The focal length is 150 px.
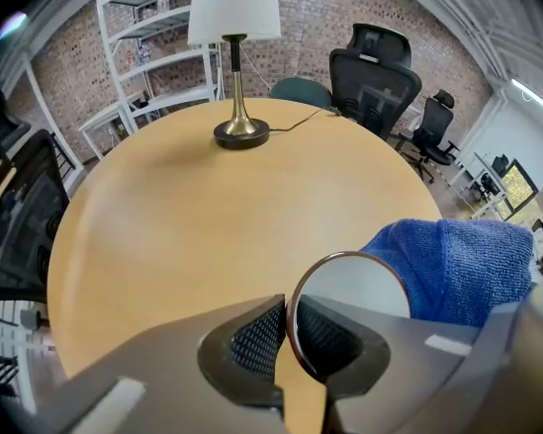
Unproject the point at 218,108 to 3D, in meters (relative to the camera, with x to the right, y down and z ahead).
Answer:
(-0.204, -0.402, 0.479)

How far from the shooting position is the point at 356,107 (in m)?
0.685

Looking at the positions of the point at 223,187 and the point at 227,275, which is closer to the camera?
the point at 227,275

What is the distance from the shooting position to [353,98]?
26.09 inches

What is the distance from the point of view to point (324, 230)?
199mm

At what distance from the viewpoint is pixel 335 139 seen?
35.0 centimetres

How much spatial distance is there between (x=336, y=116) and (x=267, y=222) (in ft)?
1.715

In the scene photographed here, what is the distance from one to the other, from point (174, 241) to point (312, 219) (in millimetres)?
197

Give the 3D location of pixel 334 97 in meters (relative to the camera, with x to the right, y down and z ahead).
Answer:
(0.374, -0.757, 0.744)

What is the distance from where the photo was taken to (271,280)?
163 mm

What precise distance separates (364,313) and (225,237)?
0.174 metres

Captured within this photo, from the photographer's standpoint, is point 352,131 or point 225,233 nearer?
point 225,233

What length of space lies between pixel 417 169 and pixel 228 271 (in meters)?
2.543

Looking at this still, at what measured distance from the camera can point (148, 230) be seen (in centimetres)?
19.9

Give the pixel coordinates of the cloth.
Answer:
(453,268)

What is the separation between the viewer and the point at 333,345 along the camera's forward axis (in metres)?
0.059

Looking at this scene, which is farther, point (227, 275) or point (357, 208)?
point (357, 208)

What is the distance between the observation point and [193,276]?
0.165m
